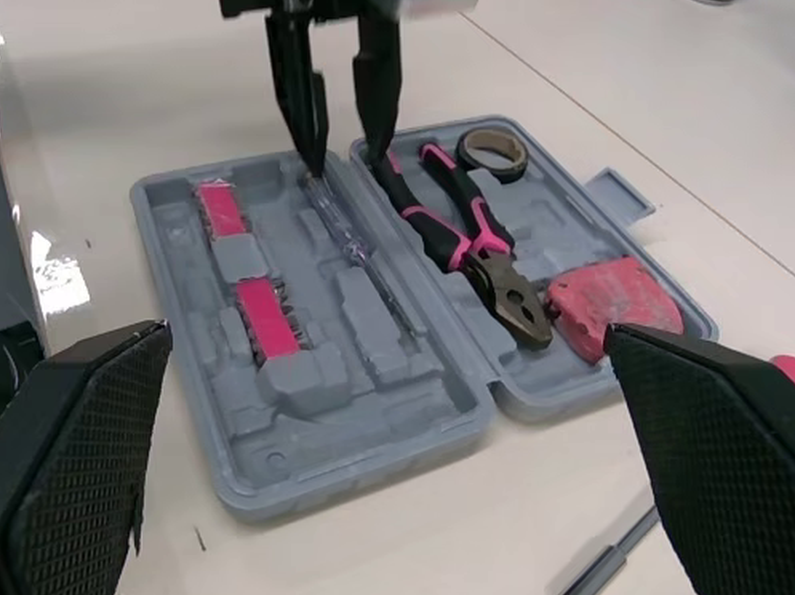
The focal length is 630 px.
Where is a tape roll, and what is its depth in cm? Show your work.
Position in the image: (487, 147)
Edges: (459, 139), (526, 164)
Size in the image = √((526 − 459)² + (164 − 139)²) = 72 px
True size ≈ 4.4 cm
Distance = focal length × true size / size in the image = 630 × 4.4 / 72 = 38.5 cm
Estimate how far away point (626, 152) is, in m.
0.421
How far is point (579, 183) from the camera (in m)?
0.394
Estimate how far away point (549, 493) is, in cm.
25.1
